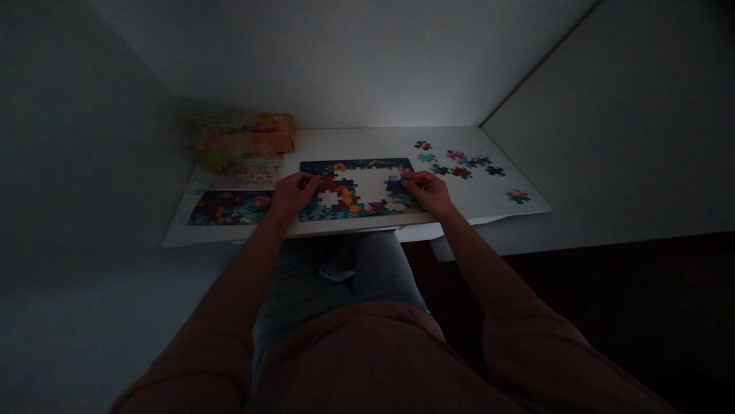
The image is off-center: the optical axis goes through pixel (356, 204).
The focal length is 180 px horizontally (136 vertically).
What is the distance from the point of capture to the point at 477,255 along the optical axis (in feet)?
1.10

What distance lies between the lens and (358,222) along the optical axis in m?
0.40

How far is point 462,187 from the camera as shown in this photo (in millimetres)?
471

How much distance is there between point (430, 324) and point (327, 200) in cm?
42.3

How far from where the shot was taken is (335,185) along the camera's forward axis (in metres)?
0.45

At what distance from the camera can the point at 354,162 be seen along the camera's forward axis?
0.49 m

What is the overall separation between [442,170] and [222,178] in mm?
571

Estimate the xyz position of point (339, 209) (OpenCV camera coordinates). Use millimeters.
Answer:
(-39, 14, 409)

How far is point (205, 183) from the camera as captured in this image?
415 mm

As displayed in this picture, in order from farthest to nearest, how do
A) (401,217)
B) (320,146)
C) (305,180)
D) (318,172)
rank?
(320,146) > (318,172) > (401,217) > (305,180)

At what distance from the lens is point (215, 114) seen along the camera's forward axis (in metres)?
0.43

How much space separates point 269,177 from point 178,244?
262mm

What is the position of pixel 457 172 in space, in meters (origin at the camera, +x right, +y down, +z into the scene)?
(0.286, -0.117, 0.498)

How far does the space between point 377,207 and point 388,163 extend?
0.18 m

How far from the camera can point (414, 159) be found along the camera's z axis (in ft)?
1.69

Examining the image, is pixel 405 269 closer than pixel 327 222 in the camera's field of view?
No

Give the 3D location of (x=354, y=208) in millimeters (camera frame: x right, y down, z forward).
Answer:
(-2, 12, 411)

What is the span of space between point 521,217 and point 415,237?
1.445 ft

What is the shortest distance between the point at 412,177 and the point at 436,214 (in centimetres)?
11.6

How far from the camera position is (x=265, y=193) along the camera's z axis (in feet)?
1.39

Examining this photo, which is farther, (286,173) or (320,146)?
(320,146)

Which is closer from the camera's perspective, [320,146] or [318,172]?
[318,172]

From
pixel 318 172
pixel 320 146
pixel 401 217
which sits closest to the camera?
pixel 401 217
